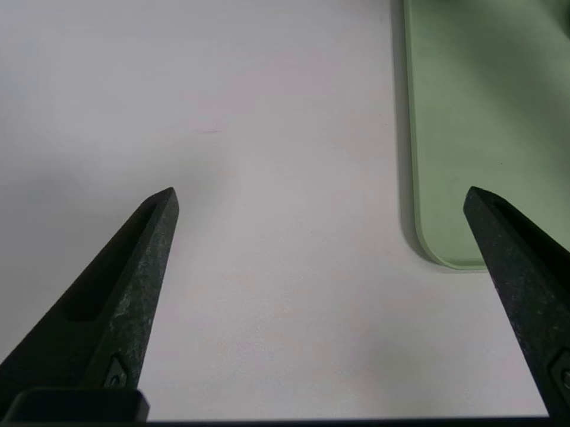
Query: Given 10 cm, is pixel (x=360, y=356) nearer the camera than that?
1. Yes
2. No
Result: 2.
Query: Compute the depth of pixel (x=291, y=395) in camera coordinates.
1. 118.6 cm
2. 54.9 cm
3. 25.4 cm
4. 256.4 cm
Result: 3.
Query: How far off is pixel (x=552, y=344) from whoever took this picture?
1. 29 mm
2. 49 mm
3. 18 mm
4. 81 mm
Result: 4.
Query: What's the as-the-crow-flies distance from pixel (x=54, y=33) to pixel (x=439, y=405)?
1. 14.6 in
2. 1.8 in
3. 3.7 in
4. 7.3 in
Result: 1.
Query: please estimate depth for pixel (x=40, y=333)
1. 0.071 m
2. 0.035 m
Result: 1.
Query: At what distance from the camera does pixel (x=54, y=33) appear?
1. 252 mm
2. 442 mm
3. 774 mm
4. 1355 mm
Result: 1.
